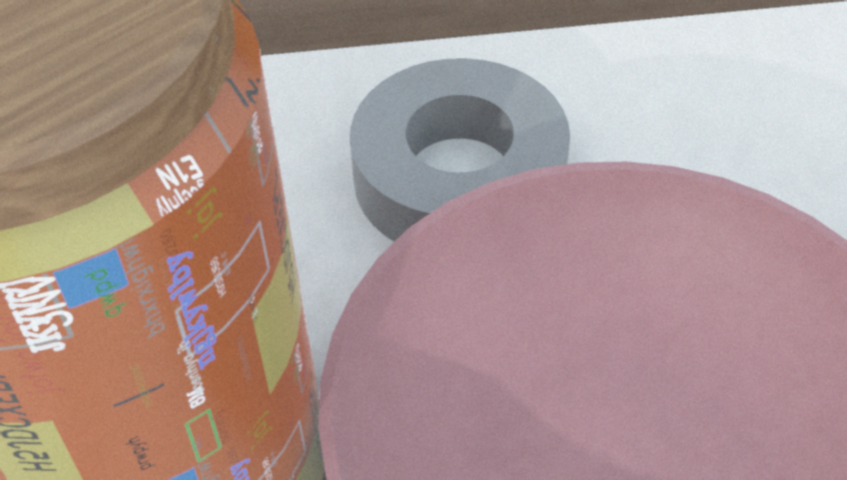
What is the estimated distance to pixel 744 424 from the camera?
11.77 inches

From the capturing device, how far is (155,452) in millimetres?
216

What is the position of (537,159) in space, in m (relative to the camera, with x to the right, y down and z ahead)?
(0.033, -0.023, 0.339)

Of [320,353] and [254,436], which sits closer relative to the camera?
[254,436]

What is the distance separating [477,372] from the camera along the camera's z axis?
0.308m

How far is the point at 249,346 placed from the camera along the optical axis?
218 millimetres

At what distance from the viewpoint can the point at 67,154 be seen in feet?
0.530

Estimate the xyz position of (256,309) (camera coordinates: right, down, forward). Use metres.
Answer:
(-0.031, 0.013, 0.214)

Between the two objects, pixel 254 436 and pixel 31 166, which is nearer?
pixel 31 166

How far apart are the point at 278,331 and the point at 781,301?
0.476ft

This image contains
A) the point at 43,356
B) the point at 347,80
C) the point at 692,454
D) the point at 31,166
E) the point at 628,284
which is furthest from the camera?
the point at 347,80

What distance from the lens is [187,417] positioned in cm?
21.4

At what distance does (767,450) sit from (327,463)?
11.3cm

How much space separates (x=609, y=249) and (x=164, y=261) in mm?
165

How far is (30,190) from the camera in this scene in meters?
0.163

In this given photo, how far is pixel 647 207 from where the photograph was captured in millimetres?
317

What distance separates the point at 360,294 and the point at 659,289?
0.085 meters

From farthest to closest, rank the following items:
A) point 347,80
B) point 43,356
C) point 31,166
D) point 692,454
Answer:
point 347,80
point 692,454
point 43,356
point 31,166

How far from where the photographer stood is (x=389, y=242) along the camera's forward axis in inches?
13.57

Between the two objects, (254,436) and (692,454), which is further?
(692,454)

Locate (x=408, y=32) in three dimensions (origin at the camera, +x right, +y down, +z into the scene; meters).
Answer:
(-0.009, -0.119, 0.672)

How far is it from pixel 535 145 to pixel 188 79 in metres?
0.182
